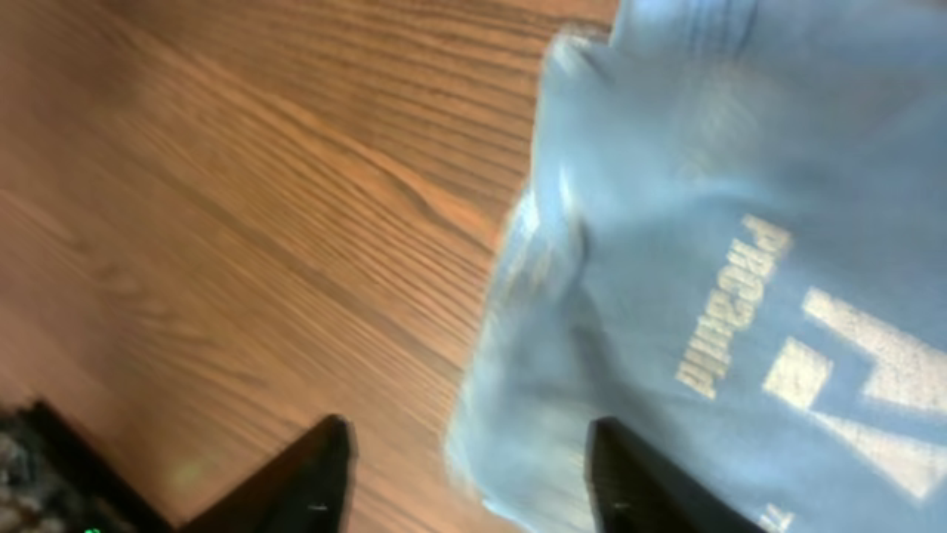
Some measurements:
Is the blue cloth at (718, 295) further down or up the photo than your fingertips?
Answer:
up
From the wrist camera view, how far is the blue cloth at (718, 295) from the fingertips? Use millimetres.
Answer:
~117 mm
